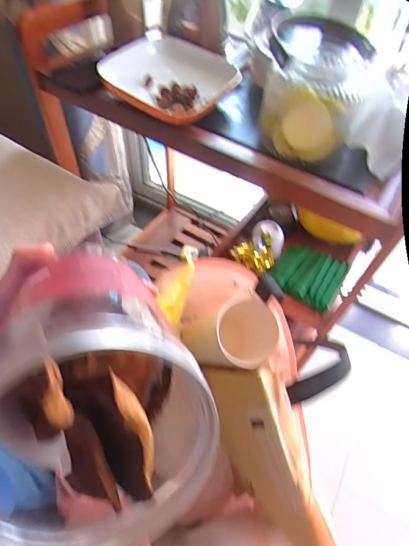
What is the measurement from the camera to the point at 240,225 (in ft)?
2.388

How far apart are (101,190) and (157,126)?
0.622 feet

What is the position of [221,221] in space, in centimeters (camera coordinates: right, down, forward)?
(5.8, -17.2, 114.1)

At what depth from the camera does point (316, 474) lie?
2.615 feet

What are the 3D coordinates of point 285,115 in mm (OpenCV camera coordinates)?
(108, -210, 456)

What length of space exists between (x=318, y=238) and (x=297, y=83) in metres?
0.362

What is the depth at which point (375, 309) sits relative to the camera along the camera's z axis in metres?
1.069

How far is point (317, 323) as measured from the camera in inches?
23.93

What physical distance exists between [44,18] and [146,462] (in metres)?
0.681

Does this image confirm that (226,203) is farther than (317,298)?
Yes

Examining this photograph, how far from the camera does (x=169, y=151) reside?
1.060 meters

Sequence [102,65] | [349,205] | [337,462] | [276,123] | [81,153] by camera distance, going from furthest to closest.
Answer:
1. [81,153]
2. [337,462]
3. [102,65]
4. [276,123]
5. [349,205]

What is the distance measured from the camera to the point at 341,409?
0.813 meters

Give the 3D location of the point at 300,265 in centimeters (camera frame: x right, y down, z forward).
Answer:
(18.4, -1.5, 65.4)

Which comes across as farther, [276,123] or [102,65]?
[102,65]

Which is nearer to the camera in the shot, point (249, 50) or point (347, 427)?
point (249, 50)

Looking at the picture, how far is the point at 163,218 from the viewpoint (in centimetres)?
120.6

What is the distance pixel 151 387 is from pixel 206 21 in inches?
25.66

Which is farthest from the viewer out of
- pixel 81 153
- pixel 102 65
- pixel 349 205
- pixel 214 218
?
pixel 214 218

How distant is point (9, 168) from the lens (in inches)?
23.29

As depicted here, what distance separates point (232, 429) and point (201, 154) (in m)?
0.368

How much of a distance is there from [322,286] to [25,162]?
578 millimetres

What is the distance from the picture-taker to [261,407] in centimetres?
33.0
